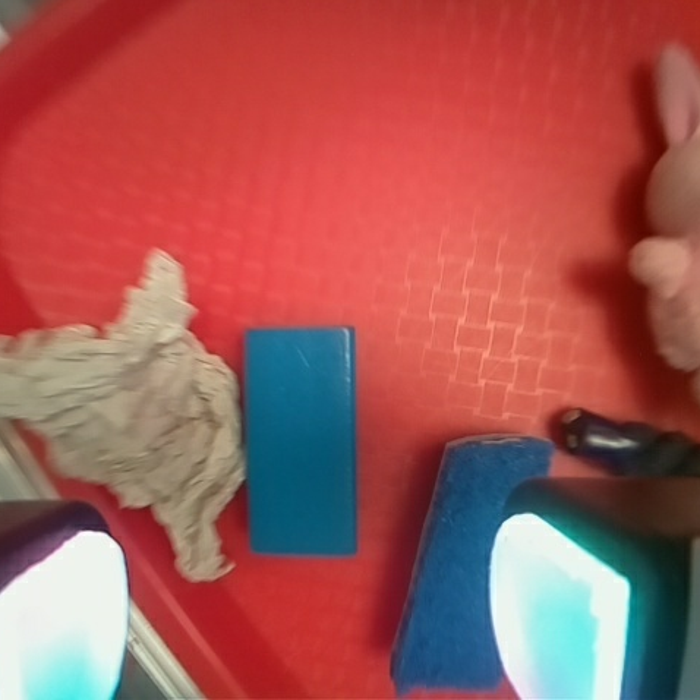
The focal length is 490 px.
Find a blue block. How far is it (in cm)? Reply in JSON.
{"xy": [298, 369], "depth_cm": 12.7}
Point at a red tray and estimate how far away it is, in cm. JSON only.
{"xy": [415, 172], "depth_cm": 14.1}
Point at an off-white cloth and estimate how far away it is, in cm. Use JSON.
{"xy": [135, 407], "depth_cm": 11.6}
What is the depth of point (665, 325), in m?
0.117
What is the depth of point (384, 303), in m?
0.142
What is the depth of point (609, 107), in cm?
13.6
